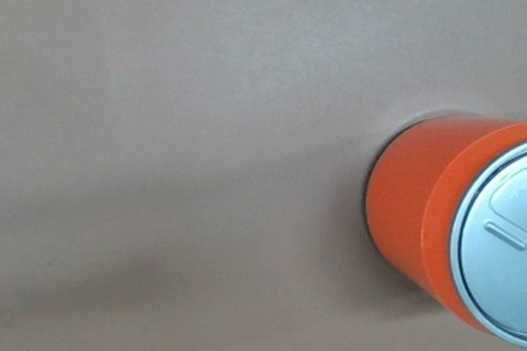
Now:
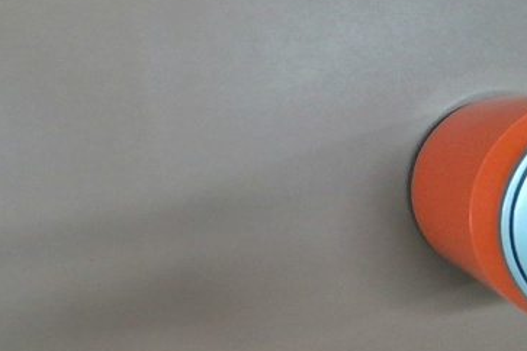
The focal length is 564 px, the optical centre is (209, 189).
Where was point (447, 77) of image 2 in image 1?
[403, 95]
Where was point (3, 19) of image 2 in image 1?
out of view
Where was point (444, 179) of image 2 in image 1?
[398, 195]
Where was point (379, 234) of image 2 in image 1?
[334, 243]
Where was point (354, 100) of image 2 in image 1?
[315, 114]
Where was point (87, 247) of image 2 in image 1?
[47, 250]
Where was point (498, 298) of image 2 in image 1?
[443, 309]
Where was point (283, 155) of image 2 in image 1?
[245, 165]
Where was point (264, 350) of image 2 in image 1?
out of view
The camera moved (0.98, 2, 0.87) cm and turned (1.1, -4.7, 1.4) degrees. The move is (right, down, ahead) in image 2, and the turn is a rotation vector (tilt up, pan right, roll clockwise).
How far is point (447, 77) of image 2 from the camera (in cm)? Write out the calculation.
In image 1: (403, 95)
Lens distortion: small
Corrected for the turn = (403, 95) rotated by (-1.1, 4.7, -1.4) degrees = (453, 98)
Disparity in y = 98 - 77 = 21 px
Pixels from centre = 98 - 189 = -91 px
Depth = (focal length · move down - pixels from centre · move ahead) / disparity = (564 · 2 - (-91) · 0.87) / 21 = (1128 - (-79.17)) / 21 = 1207.17 / 21 = 57.5 cm
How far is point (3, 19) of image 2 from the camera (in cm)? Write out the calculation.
In image 1: out of view, so can't triangulate
Depth ≈ 60.9 cm
